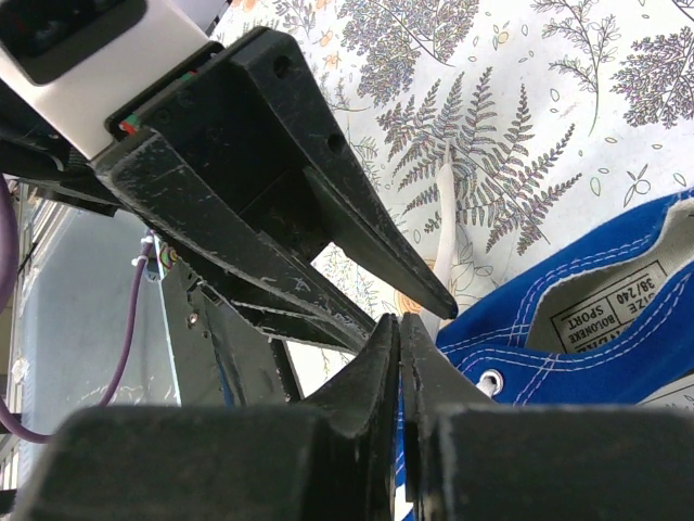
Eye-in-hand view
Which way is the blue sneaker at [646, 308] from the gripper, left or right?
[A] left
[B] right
B
